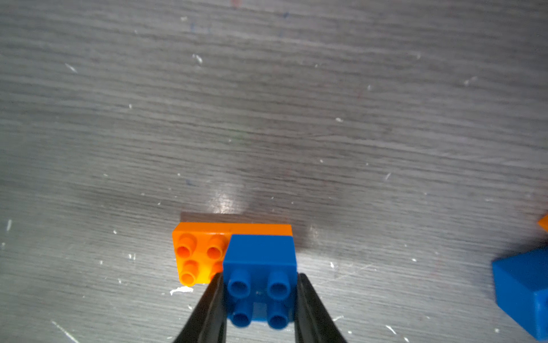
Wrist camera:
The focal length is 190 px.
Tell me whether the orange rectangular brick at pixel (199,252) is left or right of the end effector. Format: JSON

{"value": "left"}

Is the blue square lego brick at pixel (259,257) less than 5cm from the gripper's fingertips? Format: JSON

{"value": true}

